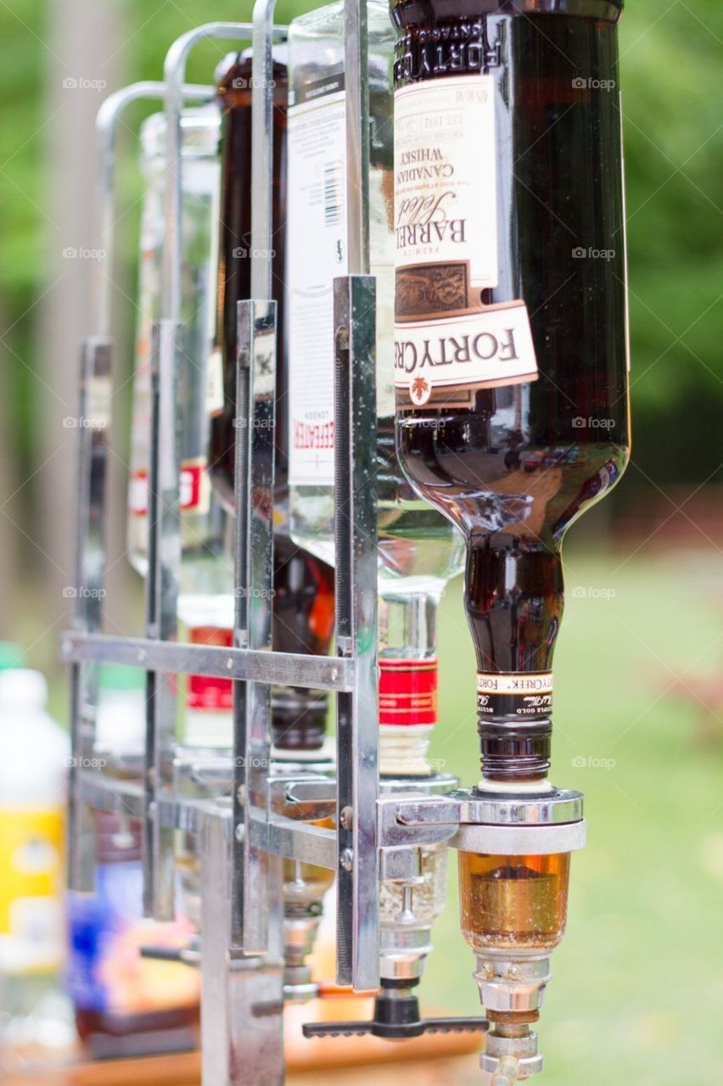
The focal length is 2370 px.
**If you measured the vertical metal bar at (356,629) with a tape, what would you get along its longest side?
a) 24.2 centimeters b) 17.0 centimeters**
a)

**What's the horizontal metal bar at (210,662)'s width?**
1.1 centimeters.

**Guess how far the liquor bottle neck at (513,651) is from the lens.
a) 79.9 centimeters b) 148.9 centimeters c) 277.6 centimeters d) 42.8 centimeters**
a)

